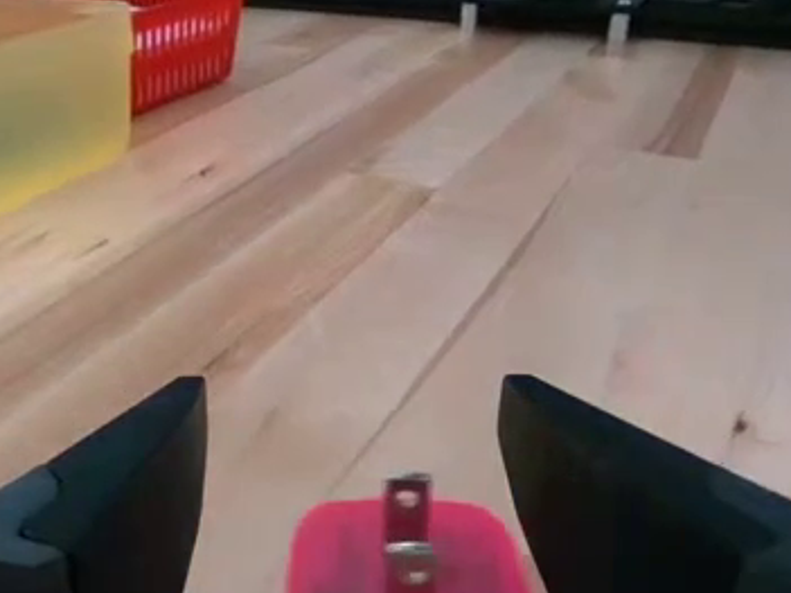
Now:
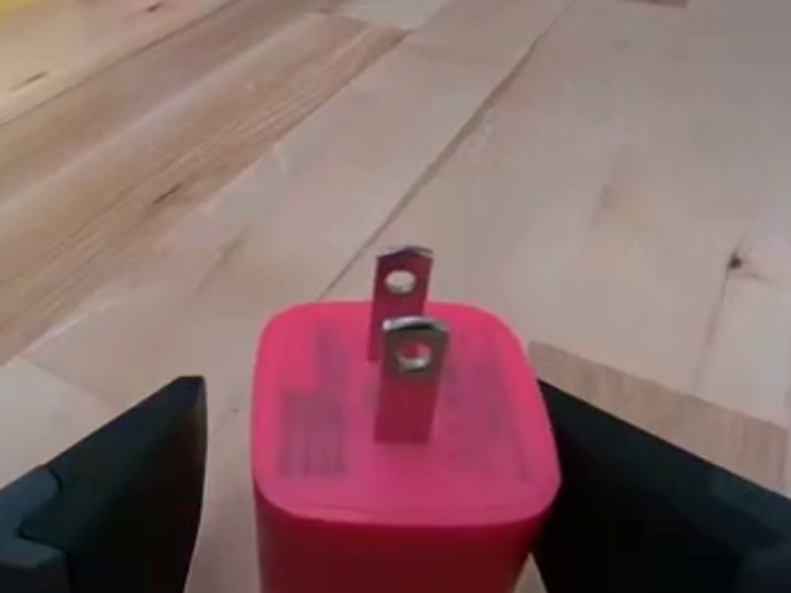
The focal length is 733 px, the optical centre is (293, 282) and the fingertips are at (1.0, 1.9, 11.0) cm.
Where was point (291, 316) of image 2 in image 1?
[320, 514]
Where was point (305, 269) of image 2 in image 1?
[338, 437]
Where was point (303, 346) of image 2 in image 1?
[328, 543]
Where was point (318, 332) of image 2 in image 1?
[341, 530]
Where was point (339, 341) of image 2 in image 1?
[358, 538]
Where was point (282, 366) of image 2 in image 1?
[311, 563]
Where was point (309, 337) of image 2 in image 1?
[334, 534]
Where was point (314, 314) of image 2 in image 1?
[338, 513]
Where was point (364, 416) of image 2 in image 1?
out of view
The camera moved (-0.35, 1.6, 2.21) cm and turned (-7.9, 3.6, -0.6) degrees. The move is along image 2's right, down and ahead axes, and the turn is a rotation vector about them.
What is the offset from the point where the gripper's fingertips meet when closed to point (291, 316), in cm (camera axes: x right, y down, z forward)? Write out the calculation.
In image 1: (320, 514)
Lens distortion: small
Corrected for the turn = (320, 514) rotated by (7.9, -3.6, 0.6) degrees = (272, 407)
Shift in y = 407 - 316 = 91 px
Pixels from centre = 407 - 282 = 125 px
Depth = (focal length * move down - pixels from centre * move ahead) / shift = (733 * 1.6 - 125 * 2.21) / 91 = (1172.8 - 276.25) / 91 = 896.55 / 91 = 9.9 cm
Right of the camera = (x - centre x) * depth / focal length = (291 - 293) * 9.9 / 733 = 0.0 cm
Down from the camera = (y - centre y) * depth / focal length = (316 - 282) * 9.9 / 733 = 0.5 cm
Offset = (right, down, depth) - fingertips = (0.0, 0.5, 9.9) - (1.0, 1.9, 11.0) = (-1.0, -1.4, -1.1) cm
Is that point where the fingertips would close? maybe
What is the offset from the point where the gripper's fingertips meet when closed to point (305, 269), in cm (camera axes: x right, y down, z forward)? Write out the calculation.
In image 1: (338, 437)
Lens distortion: small
Corrected for the turn = (338, 437) rotated by (7.9, -3.6, 0.6) degrees = (290, 334)
Shift in y = 334 - 269 = 65 px
Pixels from centre = 334 - 282 = 52 px
Depth = (focal length * move down - pixels from centre * move ahead) / shift = (733 * 1.6 - 52 * 2.21) / 65 = (1172.8 - 114.92) / 65 = 1057.88 / 65 = 16.3 cm
Right of the camera = (x - centre x) * depth / focal length = (305 - 293) * 16.3 / 733 = 0.3 cm
Down from the camera = (y - centre y) * depth / focal length = (269 - 282) * 16.3 / 733 = -0.3 cm
Offset = (right, down, depth) - fingertips = (0.3, -0.3, 16.3) - (1.0, 1.9, 11.0) = (-0.7, -2.2, 5.3) cm
Is that point where the fingertips would close? no
